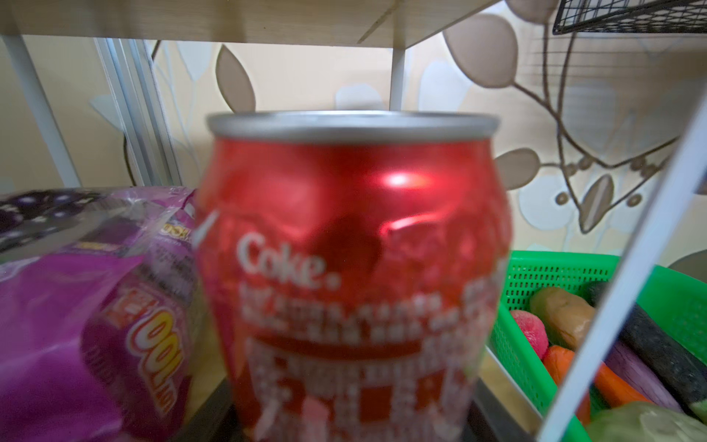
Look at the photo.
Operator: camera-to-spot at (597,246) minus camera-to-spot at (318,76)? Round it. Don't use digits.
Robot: Five centimetres
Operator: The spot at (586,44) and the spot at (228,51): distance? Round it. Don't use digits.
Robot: Forty centimetres
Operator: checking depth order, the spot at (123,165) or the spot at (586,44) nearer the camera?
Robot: The spot at (586,44)
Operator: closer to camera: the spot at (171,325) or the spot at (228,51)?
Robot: The spot at (171,325)
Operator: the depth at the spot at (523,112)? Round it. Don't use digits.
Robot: Twenty-nine centimetres
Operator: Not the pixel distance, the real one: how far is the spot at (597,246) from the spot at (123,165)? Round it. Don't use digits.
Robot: Sixty-five centimetres
